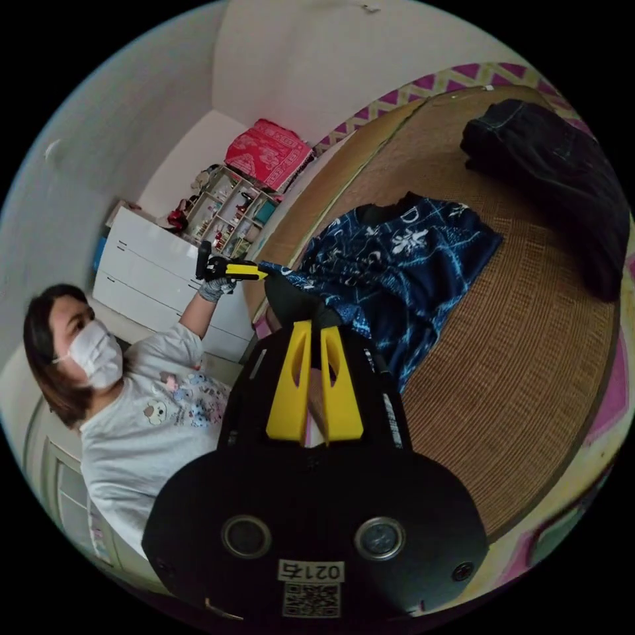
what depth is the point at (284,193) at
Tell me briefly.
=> Estimated at 2.17 metres.
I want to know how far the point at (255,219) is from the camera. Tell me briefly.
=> 2.44 metres from the camera.
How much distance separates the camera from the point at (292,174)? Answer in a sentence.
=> The camera is 2.02 metres from the point at (292,174).
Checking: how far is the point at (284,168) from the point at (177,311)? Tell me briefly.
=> Straight line: 2.38 metres.
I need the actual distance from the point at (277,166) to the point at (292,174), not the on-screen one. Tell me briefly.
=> Straight line: 0.24 metres.
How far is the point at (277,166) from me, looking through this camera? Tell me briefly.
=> Somewhere near 1.91 metres.
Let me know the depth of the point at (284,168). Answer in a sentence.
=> The point at (284,168) sits about 1.94 metres away.
